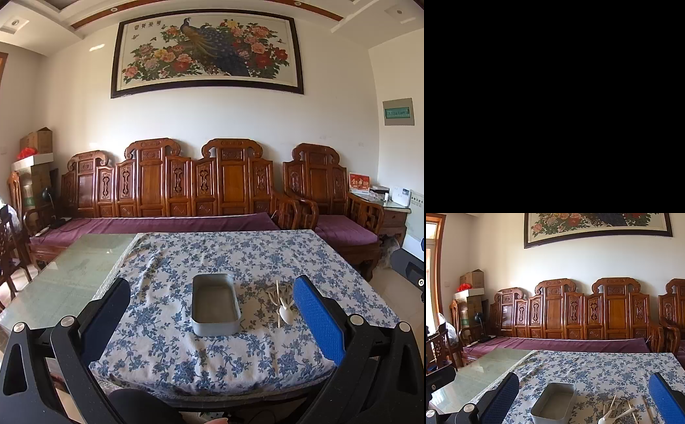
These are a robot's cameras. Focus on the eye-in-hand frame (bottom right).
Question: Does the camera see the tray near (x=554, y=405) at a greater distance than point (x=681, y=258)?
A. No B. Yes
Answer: A

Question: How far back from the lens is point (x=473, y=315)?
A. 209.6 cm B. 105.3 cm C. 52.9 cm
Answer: A

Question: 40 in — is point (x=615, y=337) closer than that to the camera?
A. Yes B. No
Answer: B

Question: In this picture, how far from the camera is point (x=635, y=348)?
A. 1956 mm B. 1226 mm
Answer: B

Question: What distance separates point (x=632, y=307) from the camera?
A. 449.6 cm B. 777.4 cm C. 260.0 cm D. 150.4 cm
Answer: D

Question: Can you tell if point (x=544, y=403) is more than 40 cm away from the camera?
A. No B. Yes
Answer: B

